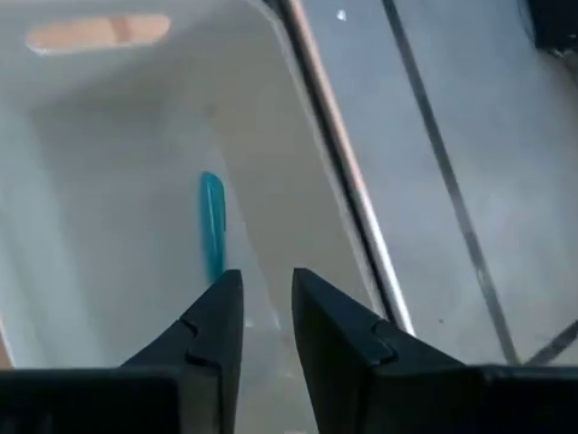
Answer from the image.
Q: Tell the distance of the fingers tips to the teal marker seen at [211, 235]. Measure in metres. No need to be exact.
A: 0.12 m
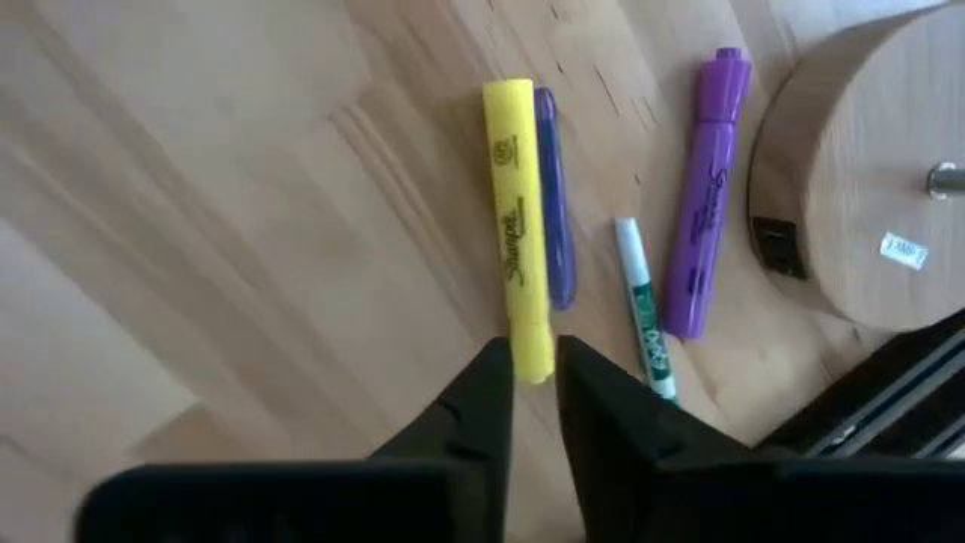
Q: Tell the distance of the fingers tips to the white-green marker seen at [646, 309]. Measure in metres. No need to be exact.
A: 0.13 m
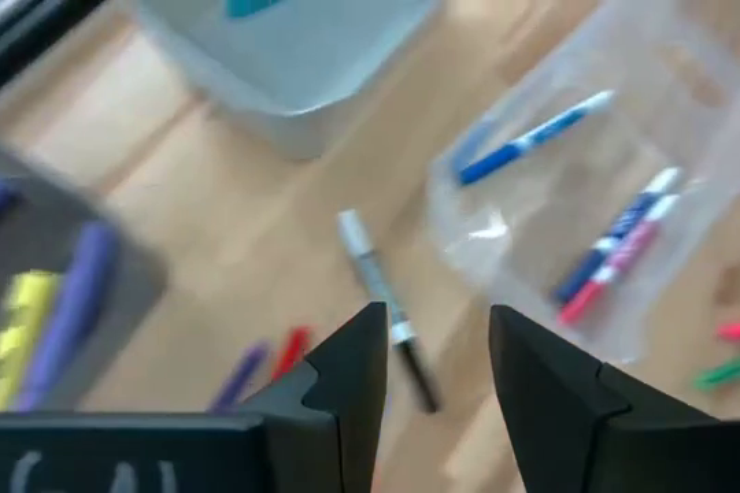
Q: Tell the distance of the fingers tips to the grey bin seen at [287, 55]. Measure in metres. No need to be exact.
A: 0.27 m
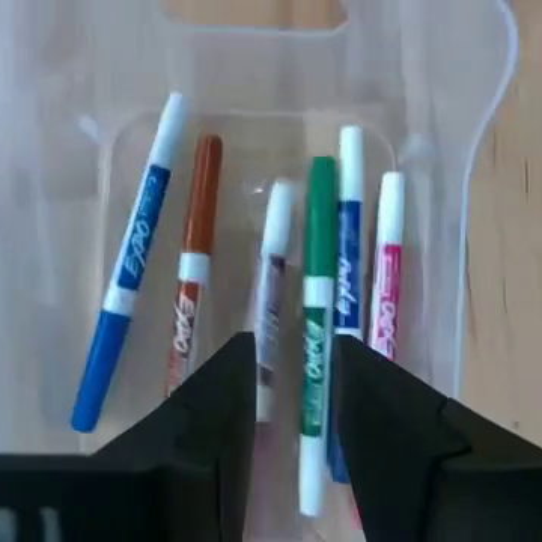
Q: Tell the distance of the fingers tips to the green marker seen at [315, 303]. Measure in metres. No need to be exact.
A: 0.08 m
